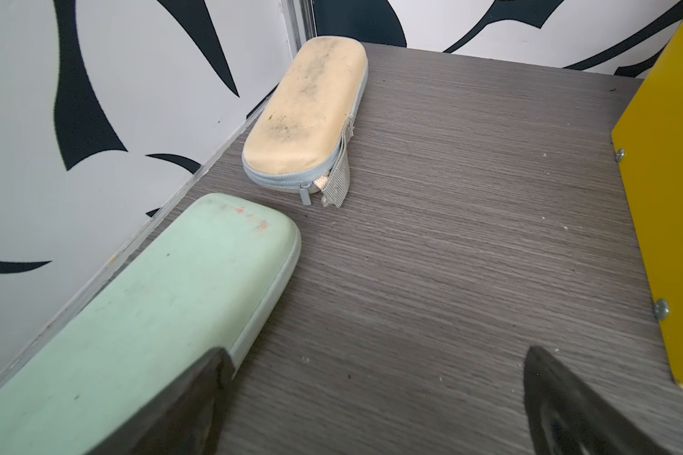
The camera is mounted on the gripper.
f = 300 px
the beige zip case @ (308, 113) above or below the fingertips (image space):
Above
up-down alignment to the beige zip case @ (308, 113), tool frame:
Up 4 centimetres
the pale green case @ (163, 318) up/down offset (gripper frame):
Down 2 centimetres
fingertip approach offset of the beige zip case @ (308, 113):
17 centimetres
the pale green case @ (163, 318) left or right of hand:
Left
